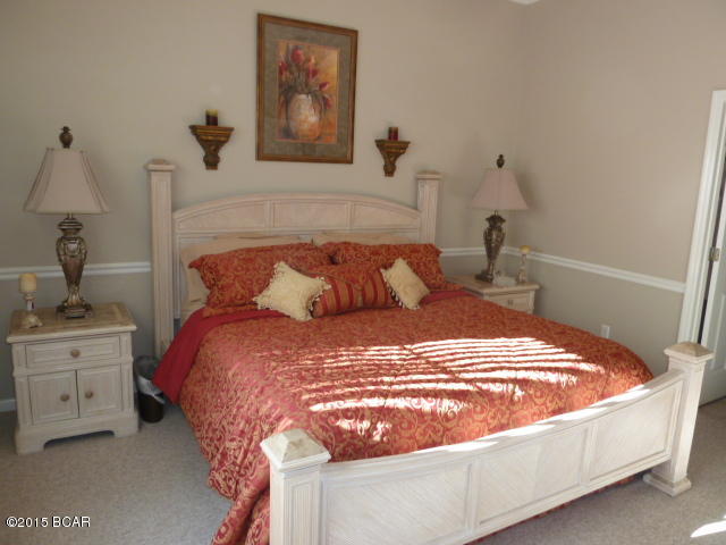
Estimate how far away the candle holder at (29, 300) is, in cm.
282.1
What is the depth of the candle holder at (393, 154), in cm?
417.9
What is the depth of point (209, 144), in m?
3.264
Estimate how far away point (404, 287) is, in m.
3.177
